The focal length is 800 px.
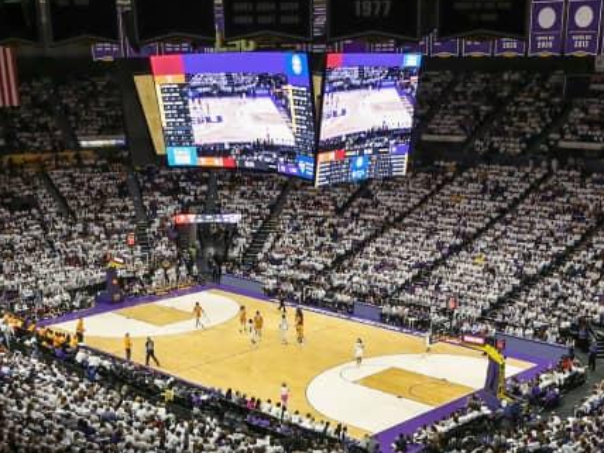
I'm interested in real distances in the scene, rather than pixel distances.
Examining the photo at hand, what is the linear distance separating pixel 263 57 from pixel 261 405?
17.3m

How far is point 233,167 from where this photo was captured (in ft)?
125

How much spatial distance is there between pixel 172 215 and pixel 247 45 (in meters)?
9.70

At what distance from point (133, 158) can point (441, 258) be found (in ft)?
67.5

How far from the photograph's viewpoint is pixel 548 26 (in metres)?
30.8

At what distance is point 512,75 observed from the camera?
1781 inches

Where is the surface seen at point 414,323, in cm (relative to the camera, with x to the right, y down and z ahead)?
(438, 380, 3131)

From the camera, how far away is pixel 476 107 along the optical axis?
44.4 m

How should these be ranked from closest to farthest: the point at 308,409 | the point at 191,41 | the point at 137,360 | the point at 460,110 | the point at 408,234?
the point at 191,41 < the point at 308,409 < the point at 137,360 < the point at 408,234 < the point at 460,110

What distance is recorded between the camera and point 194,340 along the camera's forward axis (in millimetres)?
30451

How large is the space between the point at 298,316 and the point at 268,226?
12493 millimetres

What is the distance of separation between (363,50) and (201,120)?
8.27m

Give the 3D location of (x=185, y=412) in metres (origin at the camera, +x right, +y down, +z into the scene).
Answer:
(-3.35, 5.36, 23.28)

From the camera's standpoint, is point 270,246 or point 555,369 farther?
point 270,246

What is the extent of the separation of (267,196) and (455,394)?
20120 mm

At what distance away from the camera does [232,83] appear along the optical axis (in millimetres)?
36521

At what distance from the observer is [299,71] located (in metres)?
33.9

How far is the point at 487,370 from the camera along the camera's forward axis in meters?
24.6

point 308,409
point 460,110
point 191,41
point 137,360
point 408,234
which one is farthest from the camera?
point 460,110

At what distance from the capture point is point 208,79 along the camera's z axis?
36.9 meters

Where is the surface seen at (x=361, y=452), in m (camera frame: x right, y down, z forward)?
(1.45, 5.46, 19.49)

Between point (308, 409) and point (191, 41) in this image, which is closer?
point (191, 41)

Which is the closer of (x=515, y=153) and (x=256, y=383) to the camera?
(x=256, y=383)
